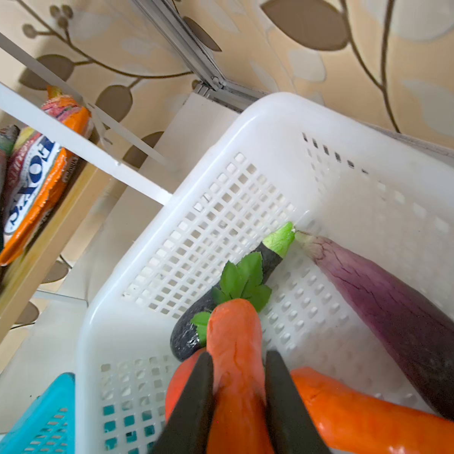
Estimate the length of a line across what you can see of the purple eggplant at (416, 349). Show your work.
Physical size ≈ 3.6 cm
Edge pixels: (400, 368), (447, 317)
Size in pixels = sqrt((447 - 400)^2 + (368 - 317)^2) = 69 px
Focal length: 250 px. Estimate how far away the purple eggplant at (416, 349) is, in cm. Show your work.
Distance = focal length * physical size / size in pixels = 250 * 3.6 / 69 = 13.0 cm
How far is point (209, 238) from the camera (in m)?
0.231
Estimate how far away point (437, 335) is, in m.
0.131
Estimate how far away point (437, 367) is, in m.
0.126
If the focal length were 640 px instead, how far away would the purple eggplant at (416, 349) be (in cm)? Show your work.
Distance = focal length * physical size / size in pixels = 640 * 3.6 / 69 = 33.4 cm
